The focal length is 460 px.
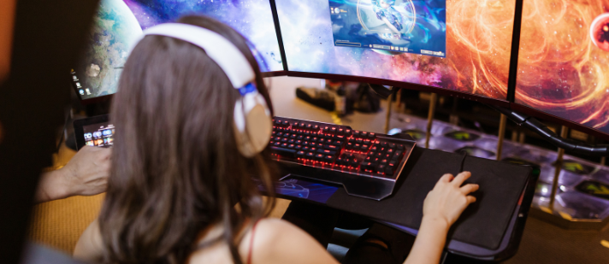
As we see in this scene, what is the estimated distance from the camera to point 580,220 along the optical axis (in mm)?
1838

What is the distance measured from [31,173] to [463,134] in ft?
9.29

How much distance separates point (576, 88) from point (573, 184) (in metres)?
1.46

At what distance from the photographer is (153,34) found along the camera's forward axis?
606 millimetres

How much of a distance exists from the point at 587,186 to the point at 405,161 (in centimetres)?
163

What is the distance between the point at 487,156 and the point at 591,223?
2.45ft

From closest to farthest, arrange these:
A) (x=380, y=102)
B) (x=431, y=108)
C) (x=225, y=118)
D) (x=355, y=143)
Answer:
(x=225, y=118)
(x=355, y=143)
(x=431, y=108)
(x=380, y=102)

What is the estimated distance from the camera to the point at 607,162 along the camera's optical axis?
2452mm

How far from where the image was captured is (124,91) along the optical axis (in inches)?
23.8

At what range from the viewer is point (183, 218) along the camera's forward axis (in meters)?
0.58

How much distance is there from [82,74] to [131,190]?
0.72 metres

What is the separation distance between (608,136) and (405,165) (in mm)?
414

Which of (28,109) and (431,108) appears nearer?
(28,109)

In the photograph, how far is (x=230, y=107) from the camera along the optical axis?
0.58 meters

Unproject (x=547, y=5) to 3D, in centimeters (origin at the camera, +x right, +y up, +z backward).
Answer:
(50, 26, -93)

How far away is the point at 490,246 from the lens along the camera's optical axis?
2.48ft

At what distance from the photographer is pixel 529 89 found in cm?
103

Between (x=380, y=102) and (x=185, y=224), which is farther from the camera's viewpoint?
(x=380, y=102)

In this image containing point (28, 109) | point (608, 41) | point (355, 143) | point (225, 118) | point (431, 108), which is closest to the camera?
point (28, 109)

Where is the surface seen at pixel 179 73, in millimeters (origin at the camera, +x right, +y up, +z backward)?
(-154, 72, -572)

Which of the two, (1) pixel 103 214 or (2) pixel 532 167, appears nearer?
(1) pixel 103 214

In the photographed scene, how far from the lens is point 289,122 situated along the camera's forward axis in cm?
117

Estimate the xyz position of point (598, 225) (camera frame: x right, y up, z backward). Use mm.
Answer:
(1187, -377, -1831)
